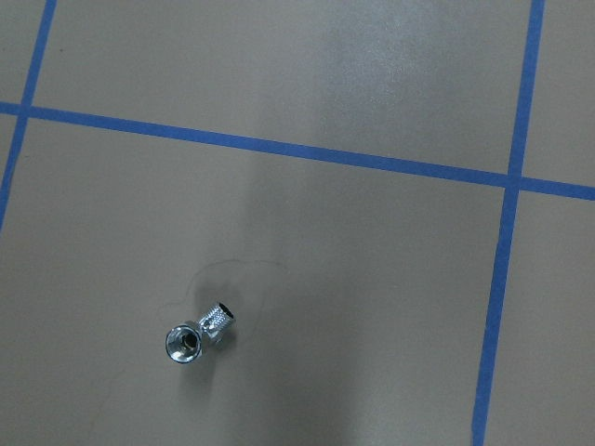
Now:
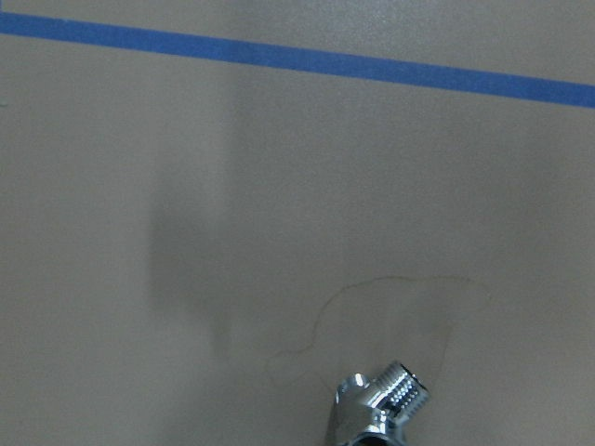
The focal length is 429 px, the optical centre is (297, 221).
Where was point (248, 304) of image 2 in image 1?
[151, 273]
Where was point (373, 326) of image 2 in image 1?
[221, 290]
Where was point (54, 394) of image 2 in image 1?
[34, 324]
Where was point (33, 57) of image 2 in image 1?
[45, 129]
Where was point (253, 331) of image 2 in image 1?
[152, 290]
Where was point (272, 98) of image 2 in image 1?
[173, 155]
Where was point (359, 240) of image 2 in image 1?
[216, 238]
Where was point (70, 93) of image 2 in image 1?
[63, 149]
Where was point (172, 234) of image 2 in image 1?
[111, 231]
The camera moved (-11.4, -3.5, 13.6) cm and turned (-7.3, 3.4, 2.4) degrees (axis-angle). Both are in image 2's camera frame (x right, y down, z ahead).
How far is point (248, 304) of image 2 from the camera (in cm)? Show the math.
Match in image 1: (151, 273)
Lens distortion: small
Without the rotation = (151, 273) rotated by (7.3, -3.4, -2.4) degrees = (125, 225)
Parallax in x = 125 - 248 = -123 px
Pixels from centre = 125 - 297 = -172 px
Depth = (focal length · move right - pixels from centre · move ahead) / parallax = (429 · (-11.4) - (-172) · 13.6) / (-123) = (-4890.6 - (-2339.2)) / (-123) = -2551.4 / (-123) = 20.7 cm
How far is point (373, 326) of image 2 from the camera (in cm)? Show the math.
Match in image 1: (221, 290)
Lens distortion: small
Without the rotation = (221, 290) rotated by (7.3, -3.4, -2.4) degrees = (197, 239)
Parallax in x = 197 - 373 = -176 px
Pixels from centre = 197 - 297 = -100 px
Depth = (focal length · move right - pixels from centre · move ahead) / parallax = (429 · (-11.4) - (-100) · 13.6) / (-176) = (-4890.6 - (-1360)) / (-176) = -3530.6 / (-176) = 20.1 cm
